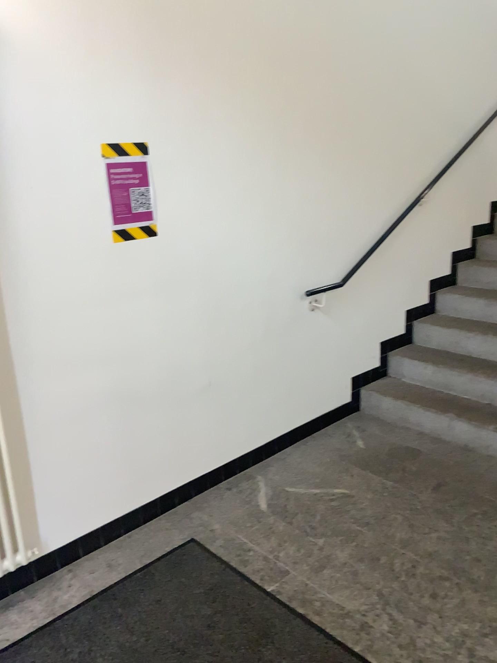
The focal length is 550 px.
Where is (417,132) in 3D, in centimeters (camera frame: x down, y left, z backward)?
(-122, -108, -351)

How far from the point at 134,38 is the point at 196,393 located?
1.52 meters

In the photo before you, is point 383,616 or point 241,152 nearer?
point 383,616

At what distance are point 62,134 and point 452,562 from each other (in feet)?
7.17

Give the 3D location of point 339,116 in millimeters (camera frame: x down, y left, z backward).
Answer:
(-1121, -496, -2979)

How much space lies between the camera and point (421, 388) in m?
3.41

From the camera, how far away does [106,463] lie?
7.63 ft

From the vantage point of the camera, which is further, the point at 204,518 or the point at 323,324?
the point at 323,324

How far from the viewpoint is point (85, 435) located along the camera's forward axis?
224cm

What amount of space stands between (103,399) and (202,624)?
924 mm

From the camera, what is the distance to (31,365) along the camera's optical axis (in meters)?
2.02

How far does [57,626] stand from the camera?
193 cm

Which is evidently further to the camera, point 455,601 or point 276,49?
point 276,49

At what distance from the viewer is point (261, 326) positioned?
2834 mm

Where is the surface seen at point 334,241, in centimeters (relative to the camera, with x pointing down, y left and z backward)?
(-47, -49, -313)

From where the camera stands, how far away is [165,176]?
2291mm

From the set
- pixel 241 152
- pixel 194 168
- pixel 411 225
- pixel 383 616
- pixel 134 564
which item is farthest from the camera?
pixel 411 225

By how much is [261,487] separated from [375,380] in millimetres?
1204

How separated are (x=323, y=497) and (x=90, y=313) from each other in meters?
1.39

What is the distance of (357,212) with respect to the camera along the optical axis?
3234mm

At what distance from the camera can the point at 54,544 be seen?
2.20 m

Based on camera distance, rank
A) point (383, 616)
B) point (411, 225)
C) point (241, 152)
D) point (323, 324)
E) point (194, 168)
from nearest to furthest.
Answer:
point (383, 616) → point (194, 168) → point (241, 152) → point (323, 324) → point (411, 225)

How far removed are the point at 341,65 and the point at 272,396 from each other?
1.80 metres
